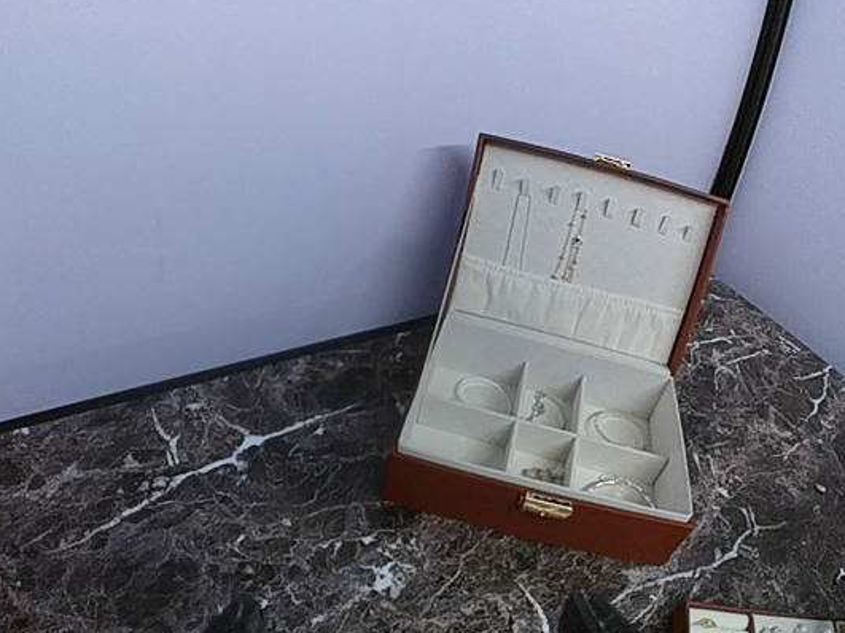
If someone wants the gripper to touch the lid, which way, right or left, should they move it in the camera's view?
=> right
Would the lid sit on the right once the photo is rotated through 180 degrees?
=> no
